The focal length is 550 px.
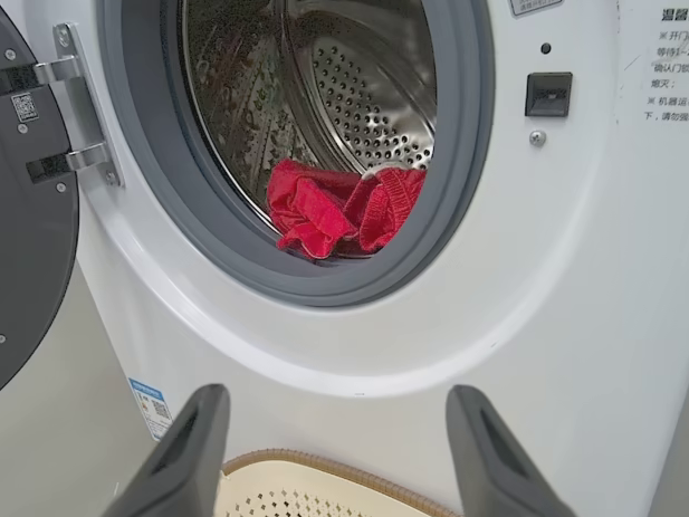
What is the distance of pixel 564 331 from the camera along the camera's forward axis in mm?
331

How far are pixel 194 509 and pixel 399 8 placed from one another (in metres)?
0.707

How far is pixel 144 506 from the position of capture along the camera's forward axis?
0.236 ft

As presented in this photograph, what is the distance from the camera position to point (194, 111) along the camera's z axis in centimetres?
56.1

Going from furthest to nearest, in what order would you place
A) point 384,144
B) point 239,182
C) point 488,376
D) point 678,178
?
point 384,144, point 239,182, point 488,376, point 678,178

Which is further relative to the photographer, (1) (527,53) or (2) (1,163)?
(2) (1,163)

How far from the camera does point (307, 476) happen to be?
0.520 m

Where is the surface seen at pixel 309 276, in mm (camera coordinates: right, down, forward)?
(-30, 16, 465)

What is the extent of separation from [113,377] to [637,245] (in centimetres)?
89.2

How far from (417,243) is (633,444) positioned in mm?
189

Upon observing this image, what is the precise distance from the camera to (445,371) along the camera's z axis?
15.70 inches

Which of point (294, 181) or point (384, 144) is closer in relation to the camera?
point (294, 181)

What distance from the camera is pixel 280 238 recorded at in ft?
1.737

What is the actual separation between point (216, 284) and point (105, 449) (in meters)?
0.424

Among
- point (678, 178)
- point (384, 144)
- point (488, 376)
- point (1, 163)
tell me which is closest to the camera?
point (678, 178)

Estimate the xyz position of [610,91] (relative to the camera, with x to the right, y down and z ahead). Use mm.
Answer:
(128, -80, 288)

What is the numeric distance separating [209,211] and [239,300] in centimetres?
8.8

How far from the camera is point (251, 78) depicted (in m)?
0.762

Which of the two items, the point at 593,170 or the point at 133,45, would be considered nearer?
the point at 593,170

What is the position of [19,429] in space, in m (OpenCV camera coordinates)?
(-0.536, 0.276, 0.840)

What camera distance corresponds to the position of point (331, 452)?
0.511 metres

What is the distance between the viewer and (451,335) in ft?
1.305

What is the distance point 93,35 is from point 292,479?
438 millimetres
